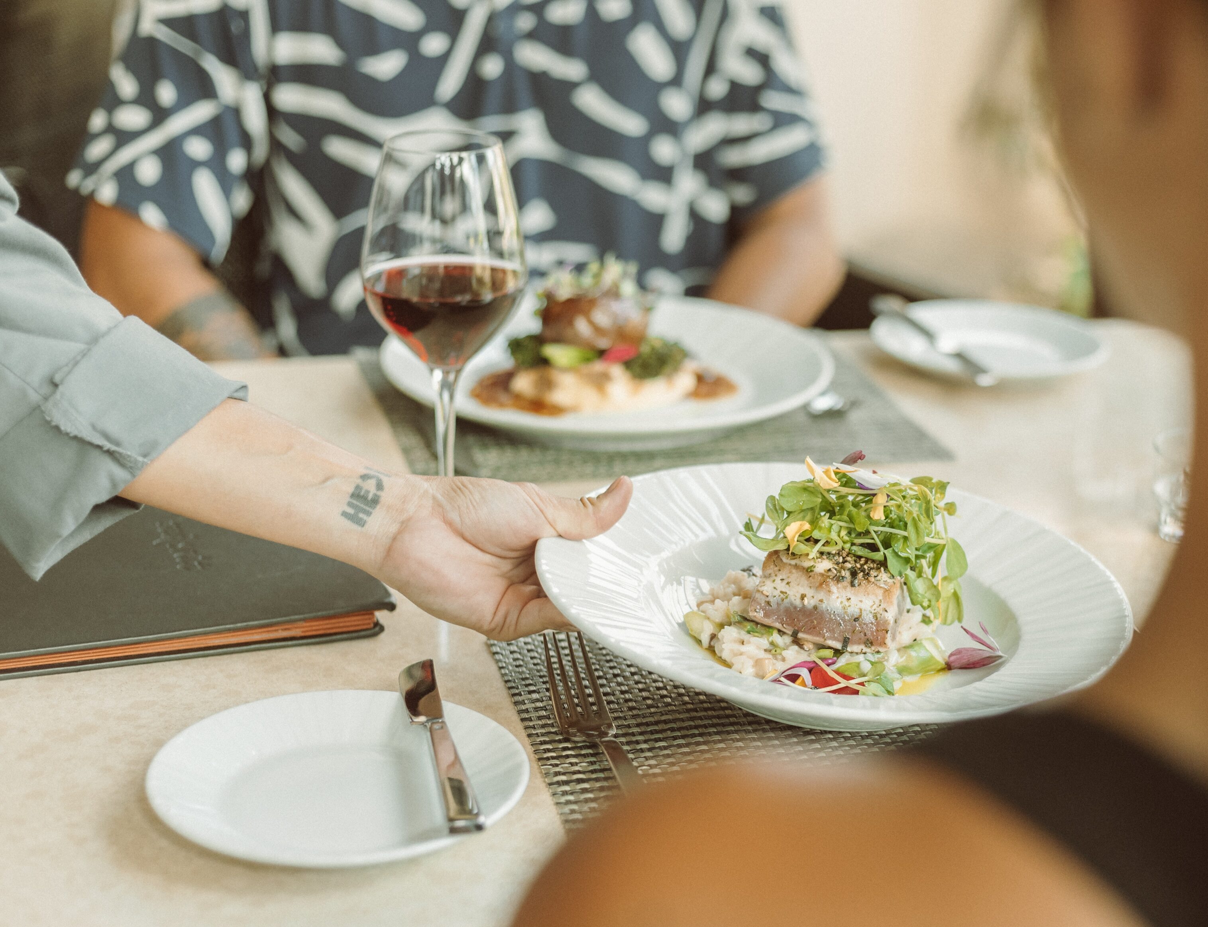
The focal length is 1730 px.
From the viewpoint of this photo, the microgreens garnish at (872, 529) is 809 mm away.
As the crow flies, the microgreens garnish at (872, 529) to the wine glass at (443, 255) is 277 mm.
Relative to the camera, the white bowl at (706, 546) sits at a depth of 889 mm.
Measured from the camera, the wine glass at (443, 255) is 919 mm away.
As far as I can tell, pixel (126, 665) is 799 mm from the camera.
